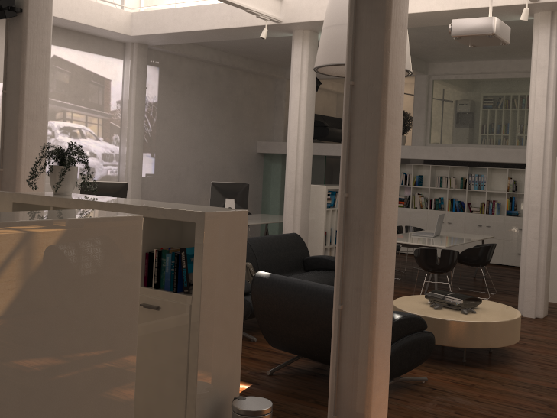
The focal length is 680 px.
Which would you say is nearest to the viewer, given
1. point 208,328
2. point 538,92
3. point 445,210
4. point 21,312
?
point 21,312

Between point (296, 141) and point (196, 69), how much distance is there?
5.97 meters

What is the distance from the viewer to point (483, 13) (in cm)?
1107

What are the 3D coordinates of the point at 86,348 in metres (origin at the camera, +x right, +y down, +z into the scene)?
(-1.17, 0.85, 4.25)

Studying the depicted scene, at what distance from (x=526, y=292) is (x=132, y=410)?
321 inches

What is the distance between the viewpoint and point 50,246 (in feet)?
13.0

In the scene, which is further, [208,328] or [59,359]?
[208,328]

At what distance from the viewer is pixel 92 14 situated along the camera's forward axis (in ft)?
46.2

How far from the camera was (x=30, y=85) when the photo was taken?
8.25m

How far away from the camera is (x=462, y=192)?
18.0 m

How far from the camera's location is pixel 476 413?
6.52 m

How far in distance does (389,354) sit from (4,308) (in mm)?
3360

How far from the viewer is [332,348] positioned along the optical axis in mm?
5862

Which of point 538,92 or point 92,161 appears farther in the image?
point 92,161

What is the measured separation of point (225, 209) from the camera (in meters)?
5.50

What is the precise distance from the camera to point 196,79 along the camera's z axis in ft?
60.0

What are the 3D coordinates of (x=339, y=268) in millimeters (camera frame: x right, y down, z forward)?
(524, 508, 5798)

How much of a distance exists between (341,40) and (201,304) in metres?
4.92

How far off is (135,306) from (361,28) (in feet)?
9.55

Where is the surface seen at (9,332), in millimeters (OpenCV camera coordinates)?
(-1461, 671, 3795)

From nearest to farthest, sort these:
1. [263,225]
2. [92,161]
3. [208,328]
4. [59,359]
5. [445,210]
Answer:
[59,359], [208,328], [92,161], [445,210], [263,225]

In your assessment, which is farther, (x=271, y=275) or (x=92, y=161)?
(x=92, y=161)

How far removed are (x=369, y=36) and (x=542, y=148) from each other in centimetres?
633
